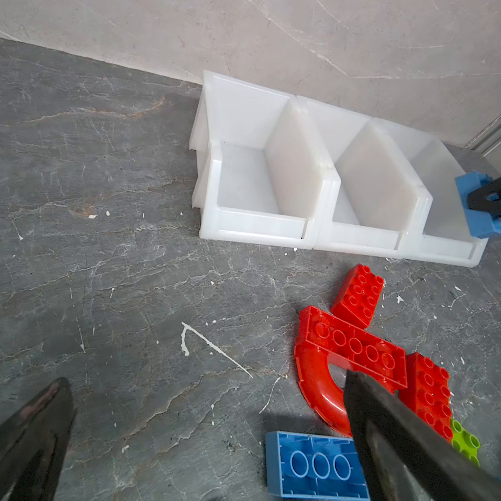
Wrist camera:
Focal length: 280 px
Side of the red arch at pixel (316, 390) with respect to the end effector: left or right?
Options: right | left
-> right
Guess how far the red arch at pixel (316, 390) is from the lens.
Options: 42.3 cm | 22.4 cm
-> 22.4 cm
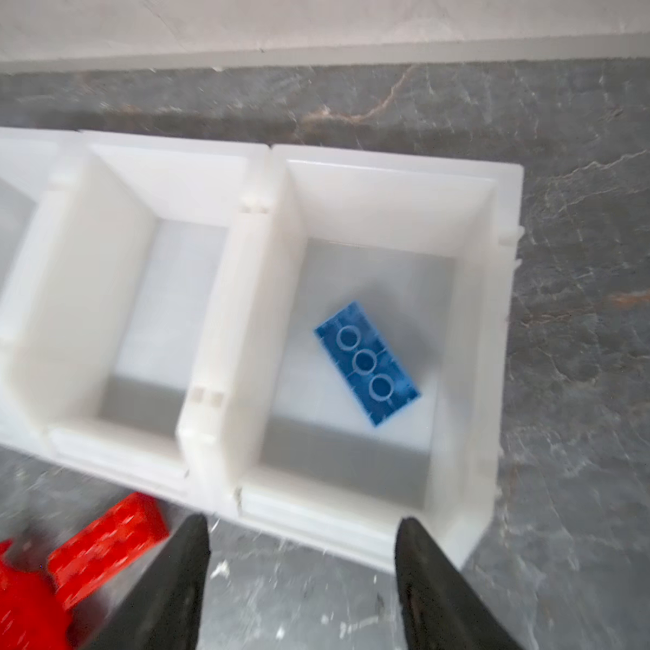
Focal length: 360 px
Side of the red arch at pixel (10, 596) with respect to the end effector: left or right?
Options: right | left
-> left
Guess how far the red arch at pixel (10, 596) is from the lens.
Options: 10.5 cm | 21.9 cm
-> 21.9 cm
